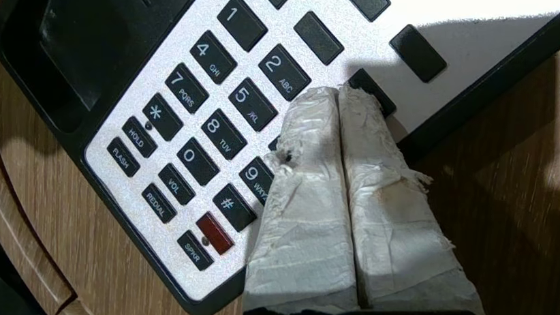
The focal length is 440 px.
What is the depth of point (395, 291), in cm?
6.7
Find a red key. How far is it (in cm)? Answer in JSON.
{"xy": [222, 243], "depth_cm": 15.2}
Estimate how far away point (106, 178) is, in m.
0.170
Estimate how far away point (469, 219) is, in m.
0.159
